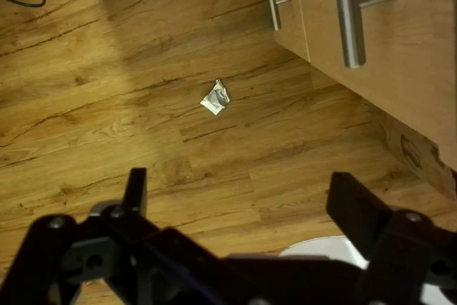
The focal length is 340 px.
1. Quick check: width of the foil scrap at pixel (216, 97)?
0.064 meters
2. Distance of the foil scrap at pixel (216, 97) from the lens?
0.969 meters
